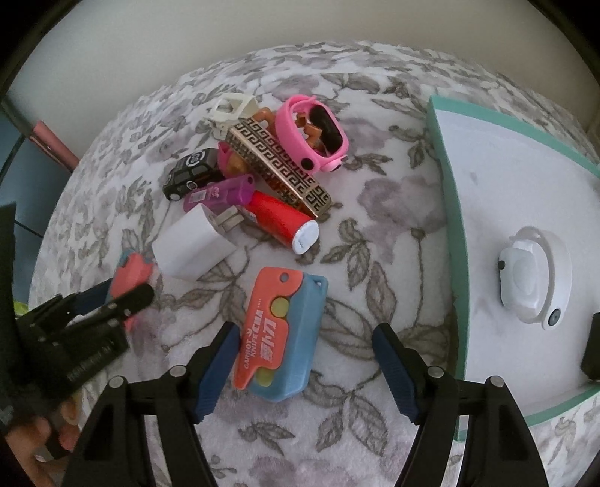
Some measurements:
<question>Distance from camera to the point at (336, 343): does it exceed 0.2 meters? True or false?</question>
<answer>false</answer>
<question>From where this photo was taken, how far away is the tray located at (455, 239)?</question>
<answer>approx. 0.11 meters</answer>
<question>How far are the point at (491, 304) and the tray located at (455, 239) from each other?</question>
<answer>approx. 0.05 meters</answer>
